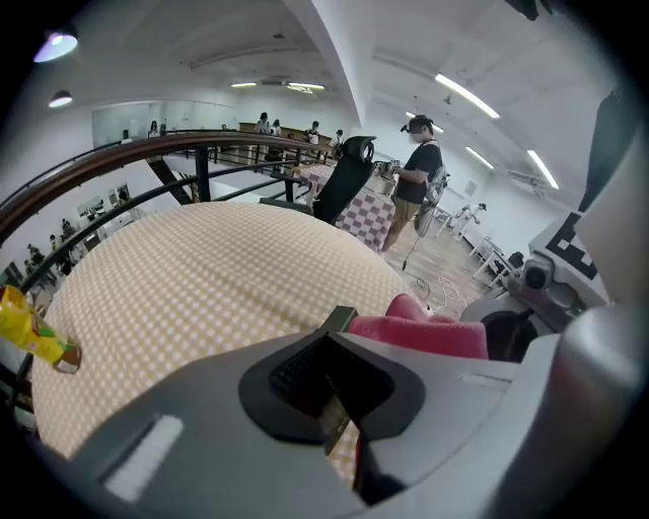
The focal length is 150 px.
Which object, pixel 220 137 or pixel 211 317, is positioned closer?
pixel 211 317

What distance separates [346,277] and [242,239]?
0.303 metres

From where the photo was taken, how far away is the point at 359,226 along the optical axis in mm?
1569

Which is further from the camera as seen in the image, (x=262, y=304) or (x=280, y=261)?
(x=280, y=261)

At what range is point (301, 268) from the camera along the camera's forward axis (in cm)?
37.9

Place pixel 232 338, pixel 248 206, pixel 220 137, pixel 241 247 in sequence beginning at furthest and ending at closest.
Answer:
pixel 220 137 → pixel 248 206 → pixel 241 247 → pixel 232 338

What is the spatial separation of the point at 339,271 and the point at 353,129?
723.9cm

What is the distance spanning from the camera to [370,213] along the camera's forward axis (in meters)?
1.457

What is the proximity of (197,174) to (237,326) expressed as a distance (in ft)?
2.999

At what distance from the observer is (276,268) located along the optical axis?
1.164 feet

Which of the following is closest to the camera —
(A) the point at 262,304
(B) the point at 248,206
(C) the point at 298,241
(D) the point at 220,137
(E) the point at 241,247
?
(A) the point at 262,304

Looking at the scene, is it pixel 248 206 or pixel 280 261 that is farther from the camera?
pixel 248 206

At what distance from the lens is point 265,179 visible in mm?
3379

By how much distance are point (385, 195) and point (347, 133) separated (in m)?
5.840

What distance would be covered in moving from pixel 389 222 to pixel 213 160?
5.284 meters

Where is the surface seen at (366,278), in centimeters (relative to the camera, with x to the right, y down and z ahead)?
(11.6, 6.0, 42.8)

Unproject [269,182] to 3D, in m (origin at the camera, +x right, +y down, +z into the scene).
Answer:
(-0.566, -0.742, 1.385)

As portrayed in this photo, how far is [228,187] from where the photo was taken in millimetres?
3375

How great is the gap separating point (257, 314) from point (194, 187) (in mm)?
6370

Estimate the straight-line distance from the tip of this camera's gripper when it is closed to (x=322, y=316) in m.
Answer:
0.197

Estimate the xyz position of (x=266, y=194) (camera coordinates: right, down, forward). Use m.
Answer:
(-1.311, -1.385, 3.083)

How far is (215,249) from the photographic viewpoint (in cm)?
33.9

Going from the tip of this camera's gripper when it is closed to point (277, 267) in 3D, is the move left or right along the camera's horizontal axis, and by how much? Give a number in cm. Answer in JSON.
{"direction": "left", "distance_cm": 12.6}

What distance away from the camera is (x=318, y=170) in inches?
61.43

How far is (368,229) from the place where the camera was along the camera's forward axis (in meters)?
1.557

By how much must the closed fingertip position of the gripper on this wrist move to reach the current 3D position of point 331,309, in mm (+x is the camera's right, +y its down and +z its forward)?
(2, 58, 204)

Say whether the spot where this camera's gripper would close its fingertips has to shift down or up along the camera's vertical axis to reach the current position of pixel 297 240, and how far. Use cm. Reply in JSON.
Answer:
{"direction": "up", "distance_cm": 10.4}
